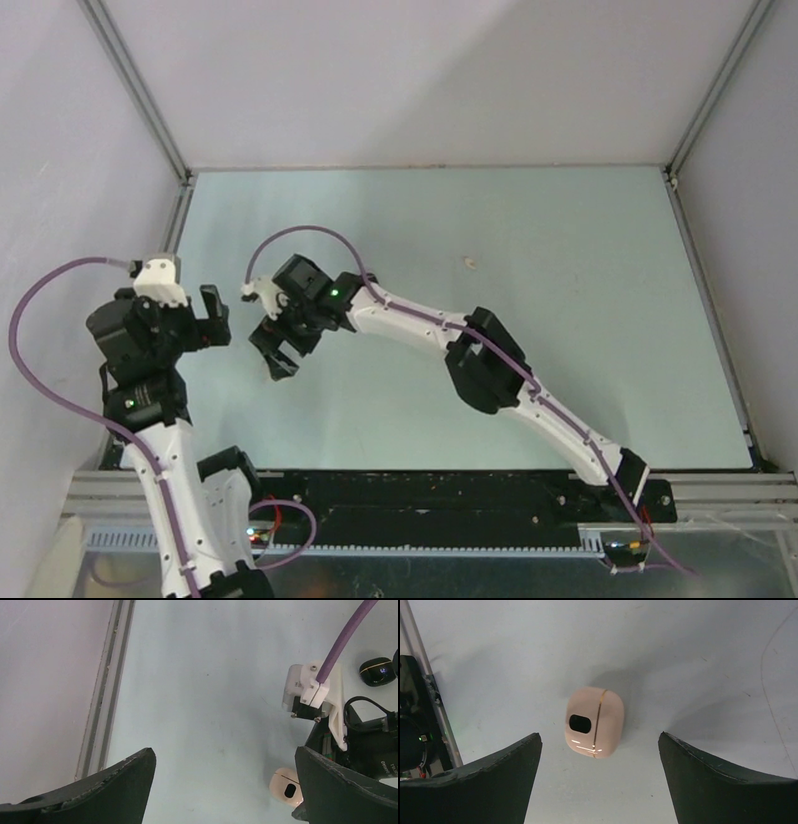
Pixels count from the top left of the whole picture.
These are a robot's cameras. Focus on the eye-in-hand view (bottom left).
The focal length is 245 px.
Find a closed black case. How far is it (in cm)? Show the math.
Position in the image: (376, 671)
Edges: (373, 659), (380, 686)
Size in pixels = √((380 − 373)² + (686 − 659)²) = 28 px
Actual size ≈ 4.3 cm
Distance from the camera = focal length × actual size ÷ size in pixels = 245 × 4.3 ÷ 28 = 37.6 cm
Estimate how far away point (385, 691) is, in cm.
39.2
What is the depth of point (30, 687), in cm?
30.3
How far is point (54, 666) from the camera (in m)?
0.340
